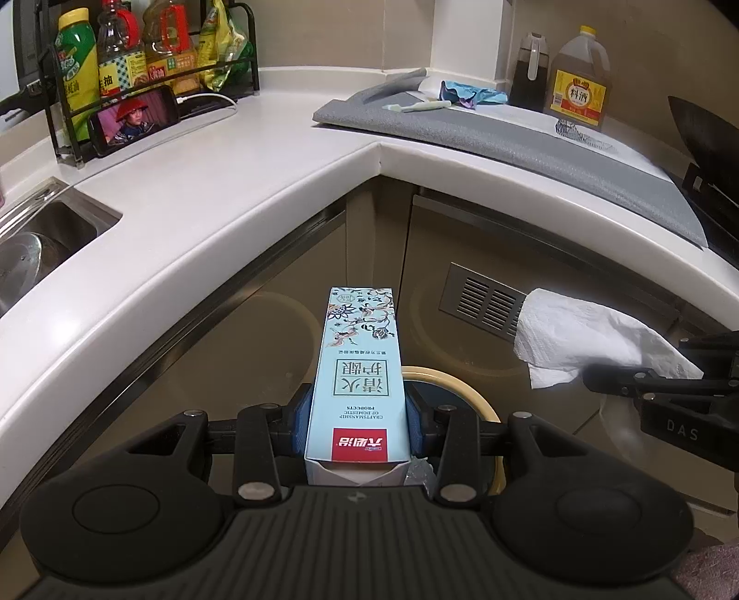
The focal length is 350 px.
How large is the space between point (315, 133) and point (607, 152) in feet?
1.518

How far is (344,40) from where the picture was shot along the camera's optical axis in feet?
1.566

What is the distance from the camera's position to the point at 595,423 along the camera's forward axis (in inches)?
16.59

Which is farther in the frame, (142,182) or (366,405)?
(142,182)

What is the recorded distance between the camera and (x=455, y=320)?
479mm

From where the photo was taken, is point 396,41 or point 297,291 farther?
point 396,41

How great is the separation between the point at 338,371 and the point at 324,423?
1.16 inches

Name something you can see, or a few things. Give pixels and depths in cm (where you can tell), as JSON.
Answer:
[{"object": "light blue toothpaste box", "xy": [358, 365], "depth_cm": 15.4}, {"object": "sink", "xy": [46, 231]}, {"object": "paper towel", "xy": [582, 337], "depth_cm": 18.9}, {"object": "white L-shaped countertop", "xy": [222, 185], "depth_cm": 26.9}]

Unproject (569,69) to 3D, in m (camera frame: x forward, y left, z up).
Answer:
(0.492, -0.442, 0.516)

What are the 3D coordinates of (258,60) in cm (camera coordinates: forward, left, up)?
(57.6, 22.4, 54.6)

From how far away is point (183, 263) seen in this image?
19.4 centimetres

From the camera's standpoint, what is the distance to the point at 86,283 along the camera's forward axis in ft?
0.578

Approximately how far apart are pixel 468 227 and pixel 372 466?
1.074ft

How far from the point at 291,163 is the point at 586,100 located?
0.663 m

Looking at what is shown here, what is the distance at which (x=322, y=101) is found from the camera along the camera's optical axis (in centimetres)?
51.9

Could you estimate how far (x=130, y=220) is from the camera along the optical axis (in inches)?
9.17

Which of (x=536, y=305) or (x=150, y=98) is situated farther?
(x=150, y=98)

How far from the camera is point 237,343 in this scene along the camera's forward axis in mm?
289
